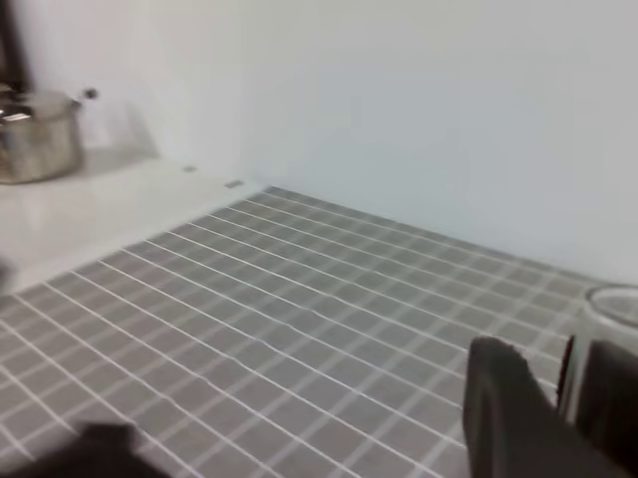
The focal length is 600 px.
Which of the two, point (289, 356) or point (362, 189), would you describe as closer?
point (289, 356)

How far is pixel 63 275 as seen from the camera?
79.9 cm

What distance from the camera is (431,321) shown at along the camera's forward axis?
65.1 cm

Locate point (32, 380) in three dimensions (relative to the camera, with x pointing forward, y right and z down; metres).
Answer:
(0.593, -0.267, 0.122)

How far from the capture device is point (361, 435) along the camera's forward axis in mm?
505

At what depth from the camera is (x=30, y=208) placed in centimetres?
105.0

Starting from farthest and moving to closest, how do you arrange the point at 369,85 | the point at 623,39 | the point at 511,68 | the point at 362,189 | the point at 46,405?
1. the point at 362,189
2. the point at 369,85
3. the point at 511,68
4. the point at 623,39
5. the point at 46,405

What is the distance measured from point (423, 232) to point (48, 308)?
498 mm

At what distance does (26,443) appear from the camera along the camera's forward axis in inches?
20.31

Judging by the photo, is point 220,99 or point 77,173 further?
point 77,173

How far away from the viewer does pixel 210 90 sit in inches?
42.78

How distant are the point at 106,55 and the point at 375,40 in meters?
0.721

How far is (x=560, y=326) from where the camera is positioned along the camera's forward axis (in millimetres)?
632

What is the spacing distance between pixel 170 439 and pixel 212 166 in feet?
2.427

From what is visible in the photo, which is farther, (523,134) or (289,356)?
(523,134)

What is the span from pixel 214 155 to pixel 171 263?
0.397 meters

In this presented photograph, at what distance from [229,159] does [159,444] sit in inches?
27.76

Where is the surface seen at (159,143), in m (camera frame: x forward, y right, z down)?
(1.277, -0.312, -0.235)

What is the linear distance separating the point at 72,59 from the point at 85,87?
0.068m

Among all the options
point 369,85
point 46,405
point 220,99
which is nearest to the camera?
point 46,405

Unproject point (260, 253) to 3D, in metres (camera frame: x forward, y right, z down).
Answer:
(0.826, -0.064, -0.003)

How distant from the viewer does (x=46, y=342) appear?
654 millimetres

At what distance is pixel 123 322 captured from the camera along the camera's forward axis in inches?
26.90
